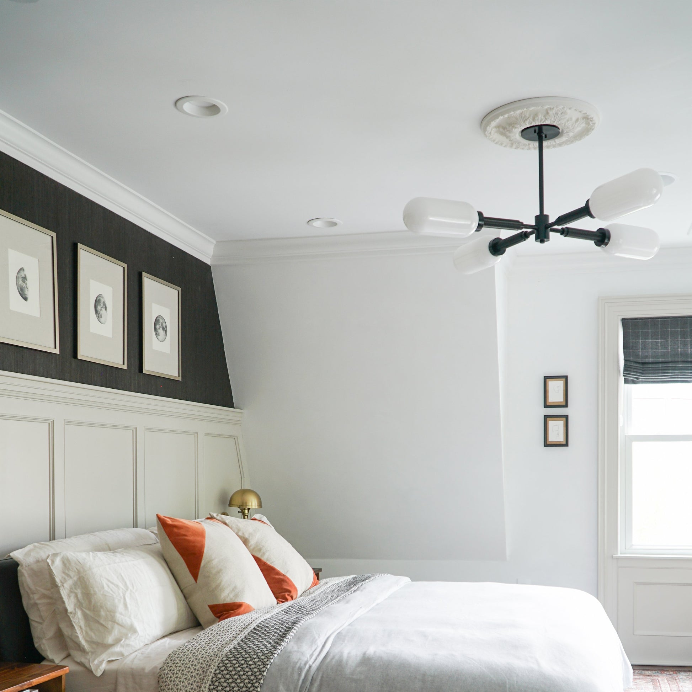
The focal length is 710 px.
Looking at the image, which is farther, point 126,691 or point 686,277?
point 686,277

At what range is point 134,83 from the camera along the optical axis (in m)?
2.35

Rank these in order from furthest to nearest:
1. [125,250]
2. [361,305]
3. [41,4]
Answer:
1. [361,305]
2. [125,250]
3. [41,4]

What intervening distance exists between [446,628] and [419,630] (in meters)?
0.10

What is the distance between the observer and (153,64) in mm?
2232

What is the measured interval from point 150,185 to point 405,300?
171 cm

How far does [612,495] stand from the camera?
466cm

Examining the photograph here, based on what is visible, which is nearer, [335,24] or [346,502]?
[335,24]

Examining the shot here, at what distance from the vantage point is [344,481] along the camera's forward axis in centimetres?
477

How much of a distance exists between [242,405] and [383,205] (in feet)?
5.94

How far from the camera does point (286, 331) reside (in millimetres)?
4570

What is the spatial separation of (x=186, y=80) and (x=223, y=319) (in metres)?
2.41

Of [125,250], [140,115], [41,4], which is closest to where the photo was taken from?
[41,4]

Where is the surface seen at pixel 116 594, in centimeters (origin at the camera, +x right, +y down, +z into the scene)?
(-78, 85, 241)

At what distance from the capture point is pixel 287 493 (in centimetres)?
488

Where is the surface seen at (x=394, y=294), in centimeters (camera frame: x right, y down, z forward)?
(30, -32, 437)

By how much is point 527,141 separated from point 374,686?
2.03 m

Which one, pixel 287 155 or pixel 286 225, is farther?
pixel 286 225

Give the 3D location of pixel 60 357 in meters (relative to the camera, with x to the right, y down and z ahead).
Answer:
(-1.21, 0.05, 2.99)

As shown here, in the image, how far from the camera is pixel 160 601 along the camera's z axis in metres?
2.57

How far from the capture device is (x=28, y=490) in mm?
2725

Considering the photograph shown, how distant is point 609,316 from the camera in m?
4.76

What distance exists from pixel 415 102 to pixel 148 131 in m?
1.04
